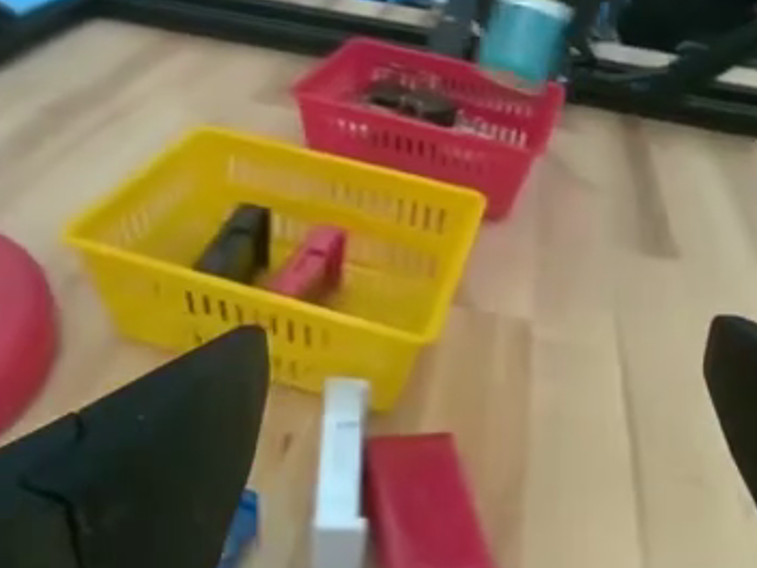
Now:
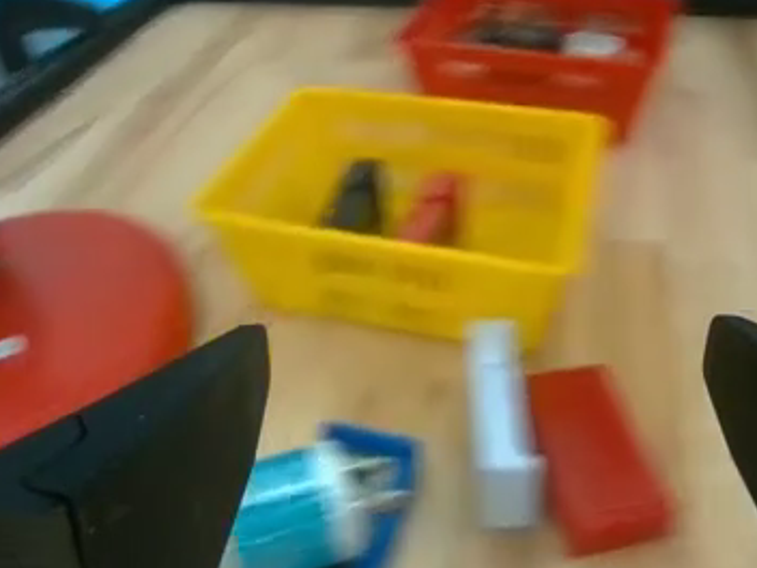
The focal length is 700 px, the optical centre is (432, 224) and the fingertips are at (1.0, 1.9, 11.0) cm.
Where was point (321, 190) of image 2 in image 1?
[202, 230]
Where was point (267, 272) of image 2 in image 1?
[134, 307]
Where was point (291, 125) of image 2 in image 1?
[183, 161]
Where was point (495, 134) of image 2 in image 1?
[383, 196]
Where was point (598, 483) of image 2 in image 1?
[430, 549]
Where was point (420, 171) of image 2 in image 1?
[304, 223]
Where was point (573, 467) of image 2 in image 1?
[409, 533]
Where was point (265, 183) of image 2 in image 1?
[146, 216]
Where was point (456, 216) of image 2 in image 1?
[333, 272]
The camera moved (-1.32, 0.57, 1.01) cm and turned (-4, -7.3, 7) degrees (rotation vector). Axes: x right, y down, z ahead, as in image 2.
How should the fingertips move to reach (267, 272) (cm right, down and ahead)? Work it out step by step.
Match in image 1: (134, 307)
Lens distortion: small, but the parallax is too slight for a reliable depth
Depth by eye ≈ 28.9 cm
Right of the camera = (x − centre x) × depth / focal length = (267 − 432) × 28.9 / 700 = -6.8 cm
Down from the camera = (y − centre y) × depth / focal length = (272 − 224) × 28.9 / 700 = 2.0 cm
Offset = (right, down, depth) − fingertips = (-6.8, 2.0, 28.9) − (1.0, 1.9, 11.0) = (-7.8, 0.1, 17.9) cm
Would closing now pinch that exact spot? no
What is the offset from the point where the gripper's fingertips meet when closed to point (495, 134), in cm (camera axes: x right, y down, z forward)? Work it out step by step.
Match in image 1: (383, 196)
Lens distortion: small
Without the rotation = (383, 196) rotated by (4, 7.3, -7) degrees = (466, 148)
Parallax in x = 466 − 495 = -29 px
Pixels from centre = 466 − 432 = 34 px
Depth = (focal length × move right − pixels from centre × move ahead) / parallax = (700 × (-1.32) − 34 × 1.01) / (-29) = (-924 − 34.34) / (-29) = -958.34 / (-29) = 33.0 cm
Right of the camera = (x − centre x) × depth / focal length = (495 − 432) × 33.0 / 700 = 3.0 cm
Down from the camera = (y − centre y) × depth / focal length = (134 − 224) × 33.0 / 700 = -4.2 cm
Offset = (right, down, depth) − fingertips = (3.0, -4.2, 33.0) − (1.0, 1.9, 11.0) = (2.0, -6.1, 22.0) cm
Would closing now pinch that exact spot? no
